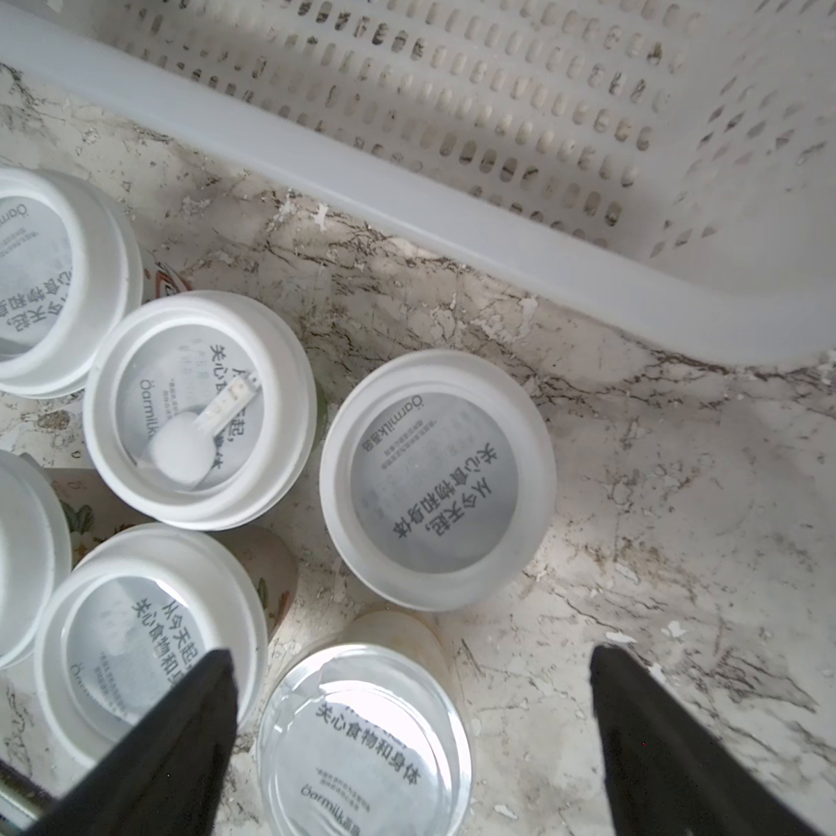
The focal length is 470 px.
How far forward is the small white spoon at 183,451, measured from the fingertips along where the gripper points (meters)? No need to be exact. Still 0.06 meters.
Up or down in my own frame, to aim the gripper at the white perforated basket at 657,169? Shift up.
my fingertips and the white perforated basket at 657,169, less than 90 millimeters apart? no
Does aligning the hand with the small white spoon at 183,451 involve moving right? no
